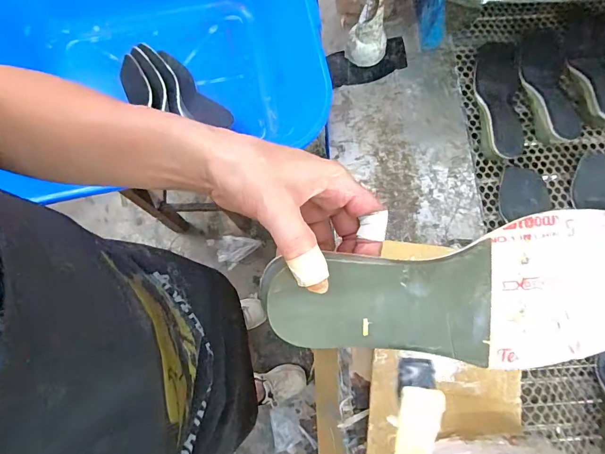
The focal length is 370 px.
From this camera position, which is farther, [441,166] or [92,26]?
[92,26]

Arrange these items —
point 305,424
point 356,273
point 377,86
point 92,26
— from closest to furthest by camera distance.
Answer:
point 356,273 < point 377,86 < point 92,26 < point 305,424

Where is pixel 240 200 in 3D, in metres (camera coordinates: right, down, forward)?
(-0.035, -0.015, 0.206)

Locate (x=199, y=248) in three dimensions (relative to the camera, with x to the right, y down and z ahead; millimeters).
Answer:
(-368, 75, 1316)

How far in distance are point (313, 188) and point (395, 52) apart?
54.5 cm

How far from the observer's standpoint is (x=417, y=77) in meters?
0.64

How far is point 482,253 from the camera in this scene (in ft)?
0.66

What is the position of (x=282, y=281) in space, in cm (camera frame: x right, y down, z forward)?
(-1.1, 3.0, 20.2)

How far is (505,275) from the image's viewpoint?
7.76 inches

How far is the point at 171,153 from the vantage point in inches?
9.01

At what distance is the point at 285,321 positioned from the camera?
0.660ft

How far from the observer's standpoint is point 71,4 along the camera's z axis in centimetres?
72.2

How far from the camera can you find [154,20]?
77.4 centimetres

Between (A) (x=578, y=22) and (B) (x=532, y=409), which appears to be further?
(A) (x=578, y=22)

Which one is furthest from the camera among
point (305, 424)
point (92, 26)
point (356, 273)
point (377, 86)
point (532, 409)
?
point (305, 424)

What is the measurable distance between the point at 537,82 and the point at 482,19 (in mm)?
155

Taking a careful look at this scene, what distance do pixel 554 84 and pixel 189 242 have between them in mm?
1127

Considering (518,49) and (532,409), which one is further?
(518,49)

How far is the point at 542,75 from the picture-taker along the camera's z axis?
2.152ft

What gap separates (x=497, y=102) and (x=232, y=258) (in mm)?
938

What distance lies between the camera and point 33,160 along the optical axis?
270mm

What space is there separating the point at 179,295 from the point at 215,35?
0.61 meters

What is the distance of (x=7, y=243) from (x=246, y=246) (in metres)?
1.14
